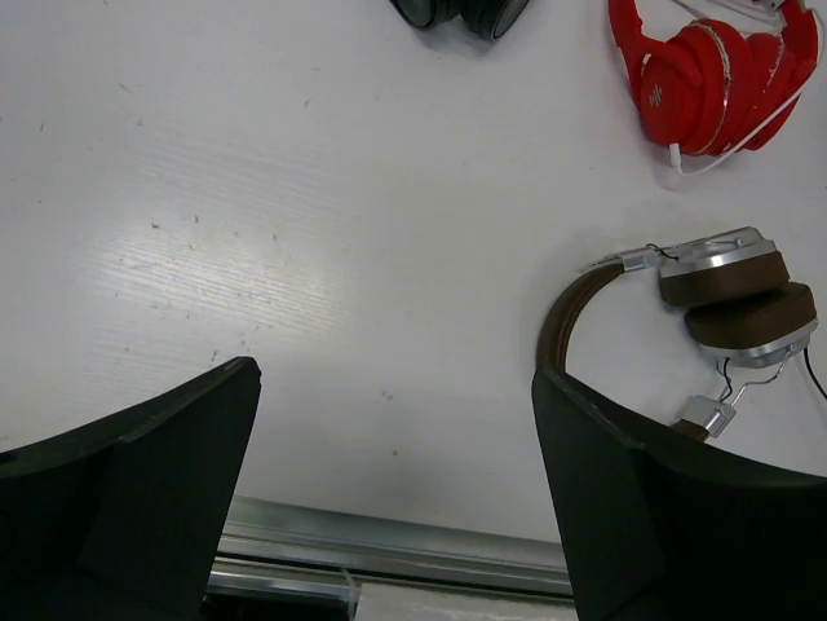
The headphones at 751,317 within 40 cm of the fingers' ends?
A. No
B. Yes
B.
